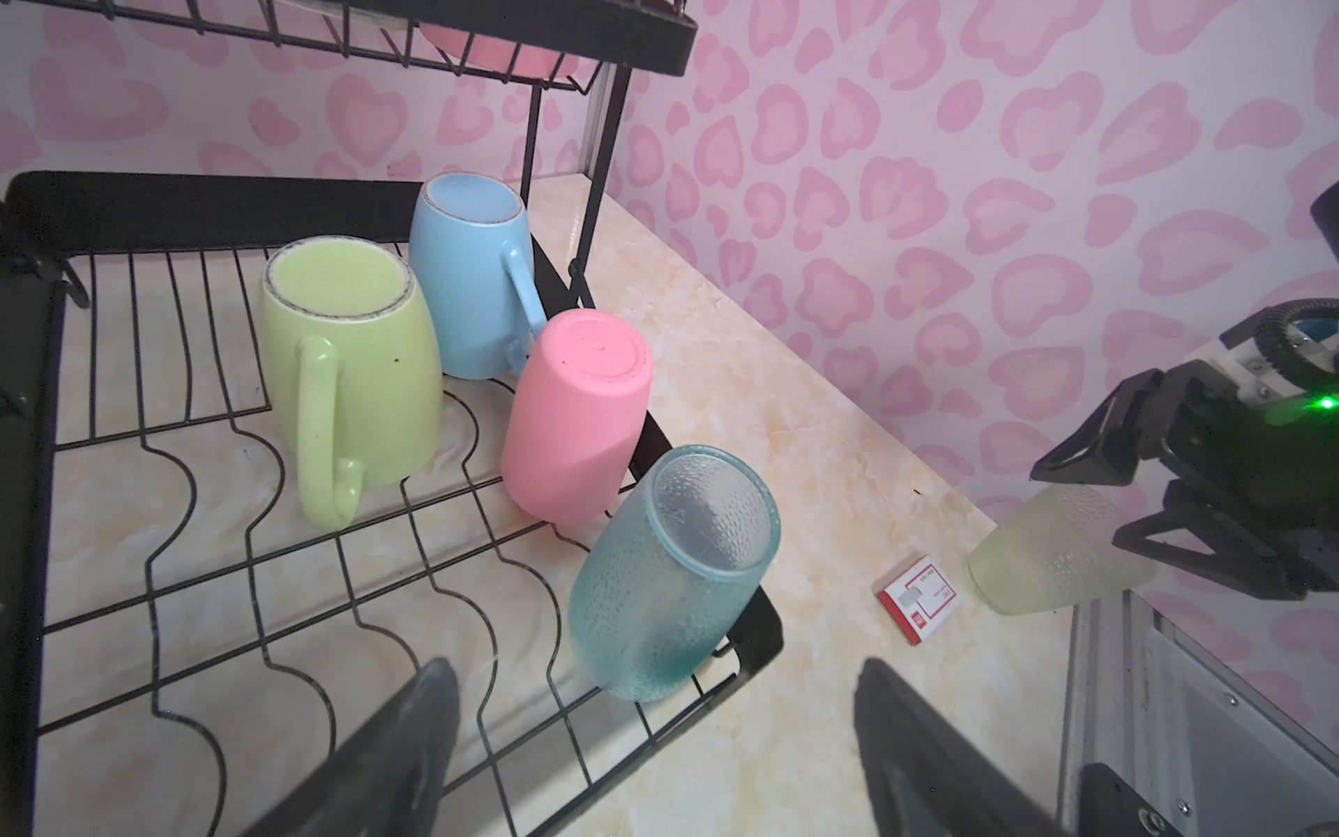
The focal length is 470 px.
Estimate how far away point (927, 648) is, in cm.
34.8
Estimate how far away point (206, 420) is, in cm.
26.1
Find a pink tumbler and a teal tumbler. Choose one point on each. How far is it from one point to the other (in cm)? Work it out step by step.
Pink tumbler: pixel (572, 421), depth ≈ 23.1 cm
Teal tumbler: pixel (674, 572), depth ≈ 17.4 cm
Difference in the image plane ≈ 7.1 cm
Depth difference = 23.1 - 17.4 = 5.7 cm
Straight-line distance = sqrt(difference in the image plane^2 + depth difference^2) = sqrt(7.1^2 + 5.7^2) = 9.1 cm
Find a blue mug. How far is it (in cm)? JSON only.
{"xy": [467, 282], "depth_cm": 28.0}
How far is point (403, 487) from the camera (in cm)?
27.3
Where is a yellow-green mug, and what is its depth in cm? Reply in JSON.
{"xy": [348, 361], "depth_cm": 20.3}
